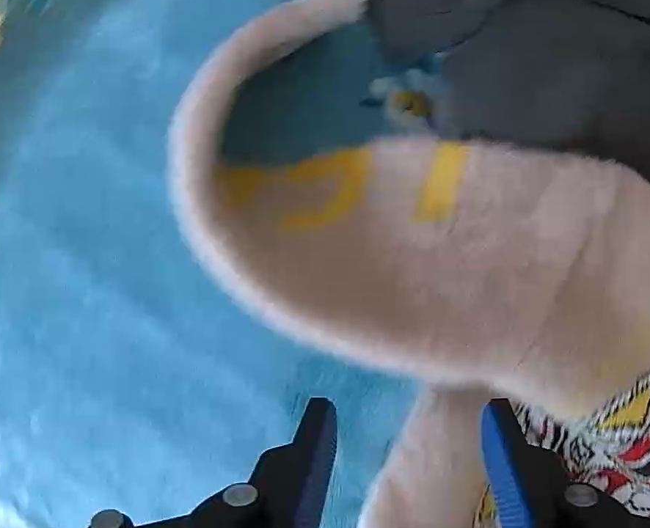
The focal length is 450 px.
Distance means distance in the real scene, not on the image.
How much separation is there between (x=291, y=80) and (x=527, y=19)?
0.467 feet

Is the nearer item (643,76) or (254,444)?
(643,76)

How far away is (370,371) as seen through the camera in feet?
0.859

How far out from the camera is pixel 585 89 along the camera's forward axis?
0.196 m

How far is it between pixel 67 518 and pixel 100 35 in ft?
1.090

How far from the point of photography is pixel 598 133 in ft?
0.645

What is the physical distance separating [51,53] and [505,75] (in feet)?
0.975

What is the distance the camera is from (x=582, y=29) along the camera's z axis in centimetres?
19.7

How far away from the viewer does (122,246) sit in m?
0.253

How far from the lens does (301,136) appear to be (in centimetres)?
26.0

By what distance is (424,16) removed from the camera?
0.784 ft

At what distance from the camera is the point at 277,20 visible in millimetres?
216

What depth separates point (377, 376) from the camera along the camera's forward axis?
261 mm

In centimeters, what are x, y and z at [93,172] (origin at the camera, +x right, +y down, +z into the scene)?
(-14.7, -5.8, 25.3)

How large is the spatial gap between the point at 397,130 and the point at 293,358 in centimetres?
14.8

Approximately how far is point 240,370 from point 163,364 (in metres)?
0.048

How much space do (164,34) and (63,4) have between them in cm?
10.1

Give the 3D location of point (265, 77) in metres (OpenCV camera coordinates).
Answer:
(-0.040, -0.114, 0.259)

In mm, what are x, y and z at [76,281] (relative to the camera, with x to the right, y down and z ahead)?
(-156, 8, 251)
